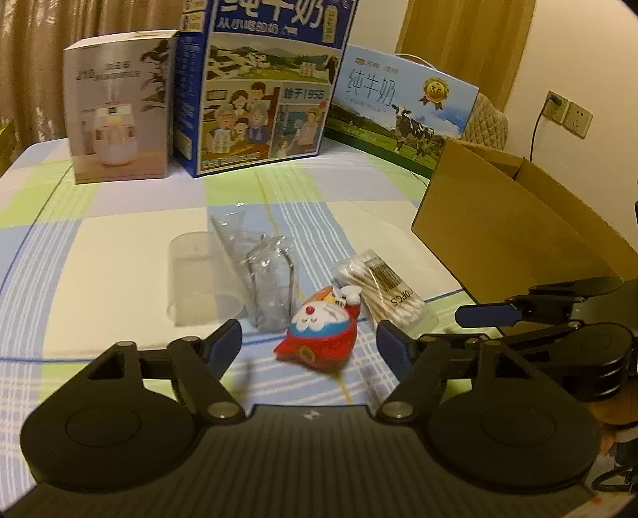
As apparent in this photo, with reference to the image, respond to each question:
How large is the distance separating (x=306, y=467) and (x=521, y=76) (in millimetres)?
1126

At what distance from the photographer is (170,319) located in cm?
20.2

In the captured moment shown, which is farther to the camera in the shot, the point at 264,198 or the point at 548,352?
the point at 264,198

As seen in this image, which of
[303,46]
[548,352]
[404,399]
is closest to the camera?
[404,399]

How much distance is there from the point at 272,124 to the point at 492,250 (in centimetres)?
32.2

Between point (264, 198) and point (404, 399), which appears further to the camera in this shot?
point (264, 198)

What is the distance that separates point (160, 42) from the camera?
0.23 m

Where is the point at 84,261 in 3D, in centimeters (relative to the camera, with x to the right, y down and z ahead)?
(-20.9, 0.8, 21.8)

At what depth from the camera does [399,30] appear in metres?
0.52

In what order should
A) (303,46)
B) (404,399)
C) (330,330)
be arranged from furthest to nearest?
(303,46)
(330,330)
(404,399)

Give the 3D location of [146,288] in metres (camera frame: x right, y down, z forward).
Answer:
(-0.135, 0.030, 0.218)

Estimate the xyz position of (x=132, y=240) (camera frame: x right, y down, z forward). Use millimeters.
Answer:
(-174, -12, 253)

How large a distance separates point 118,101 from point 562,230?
464mm

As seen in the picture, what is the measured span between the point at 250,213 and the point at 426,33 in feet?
2.02

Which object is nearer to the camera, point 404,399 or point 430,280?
point 404,399

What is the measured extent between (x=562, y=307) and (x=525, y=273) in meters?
0.08

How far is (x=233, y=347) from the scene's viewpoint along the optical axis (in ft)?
0.43

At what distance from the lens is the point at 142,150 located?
309 mm

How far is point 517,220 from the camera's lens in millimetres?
227

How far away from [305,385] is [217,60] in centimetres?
33.5

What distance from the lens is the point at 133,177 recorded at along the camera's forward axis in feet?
1.07

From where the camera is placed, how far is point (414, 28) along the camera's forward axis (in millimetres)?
507

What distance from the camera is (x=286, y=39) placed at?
30.8 centimetres
